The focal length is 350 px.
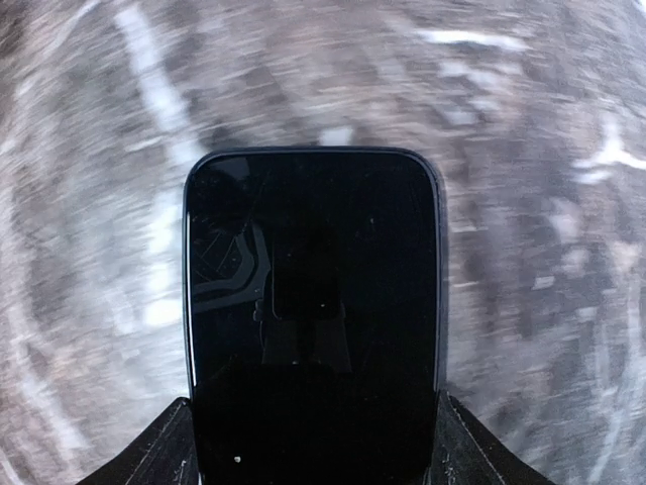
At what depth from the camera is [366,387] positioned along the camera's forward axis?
0.09 metres

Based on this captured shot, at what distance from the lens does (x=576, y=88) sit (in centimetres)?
9.7

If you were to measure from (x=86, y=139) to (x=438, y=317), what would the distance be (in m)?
0.13

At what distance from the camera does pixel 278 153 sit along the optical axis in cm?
9.7

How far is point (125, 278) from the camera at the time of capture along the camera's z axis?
3.94 inches

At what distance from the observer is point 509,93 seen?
98mm

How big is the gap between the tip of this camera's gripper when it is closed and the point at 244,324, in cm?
3.5

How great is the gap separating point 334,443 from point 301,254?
0.06 meters

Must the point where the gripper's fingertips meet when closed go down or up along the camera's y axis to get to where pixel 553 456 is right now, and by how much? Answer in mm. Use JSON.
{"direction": "down", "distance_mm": 31}

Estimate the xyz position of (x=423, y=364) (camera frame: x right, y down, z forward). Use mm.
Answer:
(32, 35, 94)

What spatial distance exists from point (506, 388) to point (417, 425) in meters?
0.03

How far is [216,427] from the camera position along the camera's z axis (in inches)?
3.67

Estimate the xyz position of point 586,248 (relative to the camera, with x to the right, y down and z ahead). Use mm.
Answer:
(97, 2, 96)

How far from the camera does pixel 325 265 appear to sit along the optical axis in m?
0.10

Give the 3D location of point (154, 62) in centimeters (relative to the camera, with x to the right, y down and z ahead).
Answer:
(-5.6, -6.4, 10.2)

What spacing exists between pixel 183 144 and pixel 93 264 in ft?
0.17

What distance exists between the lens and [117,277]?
0.328 ft

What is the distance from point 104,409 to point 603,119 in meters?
0.22

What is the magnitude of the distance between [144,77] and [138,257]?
0.204 ft

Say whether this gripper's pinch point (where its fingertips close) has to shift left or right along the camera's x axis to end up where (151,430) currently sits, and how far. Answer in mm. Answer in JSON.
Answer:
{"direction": "left", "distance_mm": 41}

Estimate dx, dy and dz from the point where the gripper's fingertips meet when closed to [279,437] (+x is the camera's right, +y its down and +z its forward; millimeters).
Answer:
(-11, 6, -1)

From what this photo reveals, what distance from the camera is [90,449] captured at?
0.10 metres
